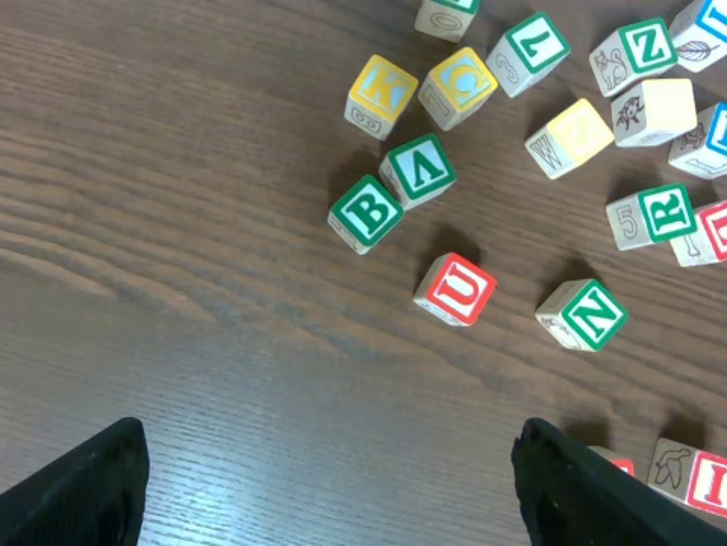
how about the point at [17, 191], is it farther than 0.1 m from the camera yes
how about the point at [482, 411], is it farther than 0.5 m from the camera no
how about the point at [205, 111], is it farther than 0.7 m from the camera no
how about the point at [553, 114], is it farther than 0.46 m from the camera no
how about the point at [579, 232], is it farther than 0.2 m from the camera yes
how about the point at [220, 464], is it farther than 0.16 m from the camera yes
